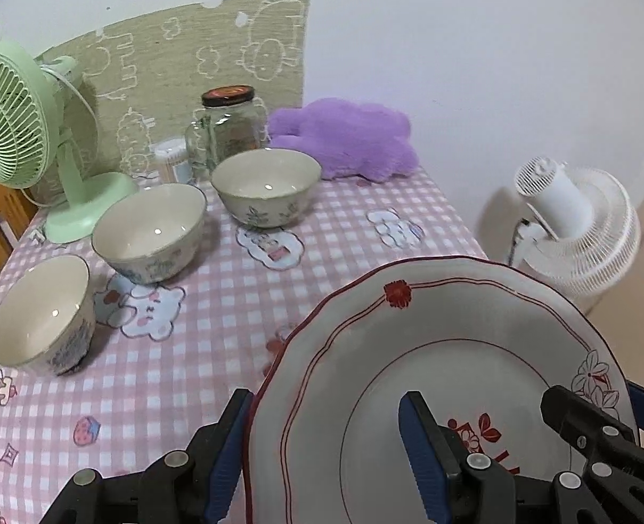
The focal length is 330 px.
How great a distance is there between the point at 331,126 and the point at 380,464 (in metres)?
0.43

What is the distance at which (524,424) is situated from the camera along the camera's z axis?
118 mm

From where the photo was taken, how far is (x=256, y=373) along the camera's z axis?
25.3cm

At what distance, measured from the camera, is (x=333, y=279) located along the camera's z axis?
1.097 ft

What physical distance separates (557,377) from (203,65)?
549mm

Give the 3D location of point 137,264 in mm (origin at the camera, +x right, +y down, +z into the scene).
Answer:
(-160, -3, 253)

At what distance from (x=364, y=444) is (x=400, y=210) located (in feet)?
1.19

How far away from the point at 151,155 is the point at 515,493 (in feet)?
2.01

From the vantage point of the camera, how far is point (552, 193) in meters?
0.44

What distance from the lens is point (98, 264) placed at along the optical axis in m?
0.34

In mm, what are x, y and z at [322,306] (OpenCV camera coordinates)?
(0, 17, 124)

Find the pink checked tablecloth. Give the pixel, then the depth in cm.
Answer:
(154, 392), 23.1 cm

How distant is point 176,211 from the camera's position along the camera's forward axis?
33.2cm

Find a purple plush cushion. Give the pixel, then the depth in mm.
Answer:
(345,139), 445 mm

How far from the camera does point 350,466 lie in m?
0.11

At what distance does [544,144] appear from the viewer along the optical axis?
575mm

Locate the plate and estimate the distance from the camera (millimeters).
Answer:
(484,355), 137 millimeters

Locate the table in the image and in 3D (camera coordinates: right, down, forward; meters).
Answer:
[196,323], at (-0.117, 0.054, 0.285)

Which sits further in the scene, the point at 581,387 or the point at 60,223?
the point at 60,223

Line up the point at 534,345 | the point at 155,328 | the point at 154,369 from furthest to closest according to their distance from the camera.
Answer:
1. the point at 155,328
2. the point at 154,369
3. the point at 534,345
